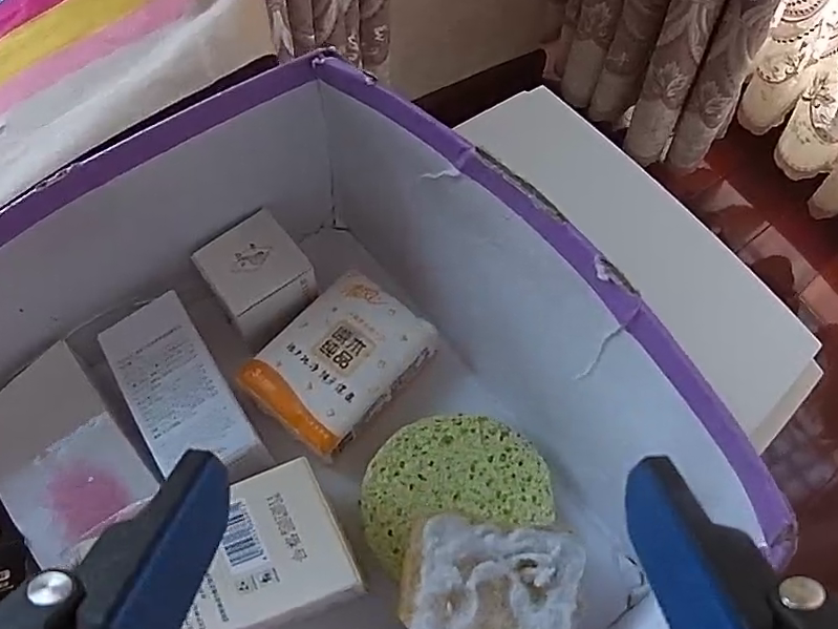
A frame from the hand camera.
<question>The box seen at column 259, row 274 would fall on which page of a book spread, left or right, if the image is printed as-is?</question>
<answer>left</answer>
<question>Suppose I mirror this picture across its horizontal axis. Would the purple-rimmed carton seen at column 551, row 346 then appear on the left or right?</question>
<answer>right</answer>
